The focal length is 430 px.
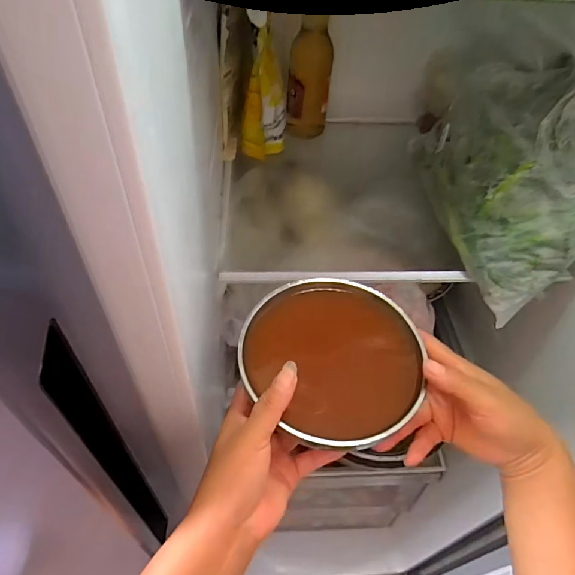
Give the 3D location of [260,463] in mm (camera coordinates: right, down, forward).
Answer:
(-19, 123, 302)

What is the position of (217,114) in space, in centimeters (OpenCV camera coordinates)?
(-8.9, -22.0, 55.2)

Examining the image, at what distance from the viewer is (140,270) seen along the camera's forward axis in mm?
229

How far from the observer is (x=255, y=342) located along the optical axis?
1.204 feet

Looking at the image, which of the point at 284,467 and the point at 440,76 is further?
the point at 440,76

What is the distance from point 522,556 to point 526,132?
38.8 centimetres

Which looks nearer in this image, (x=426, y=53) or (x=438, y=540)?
(x=426, y=53)

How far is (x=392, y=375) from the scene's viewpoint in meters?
0.36

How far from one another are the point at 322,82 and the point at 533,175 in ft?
1.06

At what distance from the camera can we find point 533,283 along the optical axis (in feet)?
1.45

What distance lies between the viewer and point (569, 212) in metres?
0.41

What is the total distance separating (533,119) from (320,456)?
394 mm

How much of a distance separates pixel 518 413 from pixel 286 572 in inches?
43.75

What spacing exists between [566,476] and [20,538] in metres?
1.30

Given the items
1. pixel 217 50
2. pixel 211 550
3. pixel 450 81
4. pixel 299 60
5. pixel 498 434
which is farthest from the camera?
pixel 450 81

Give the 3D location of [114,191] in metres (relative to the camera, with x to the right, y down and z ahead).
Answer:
(-0.076, -0.042, 0.189)

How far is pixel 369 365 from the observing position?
37.1 cm

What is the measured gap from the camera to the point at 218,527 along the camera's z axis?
0.29m

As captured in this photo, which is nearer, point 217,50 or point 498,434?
point 498,434

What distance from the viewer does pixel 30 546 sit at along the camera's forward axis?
3.729 feet

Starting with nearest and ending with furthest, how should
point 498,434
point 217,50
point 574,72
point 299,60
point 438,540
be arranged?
point 498,434
point 574,72
point 217,50
point 299,60
point 438,540

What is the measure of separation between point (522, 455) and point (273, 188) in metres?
0.48

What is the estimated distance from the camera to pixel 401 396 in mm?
354
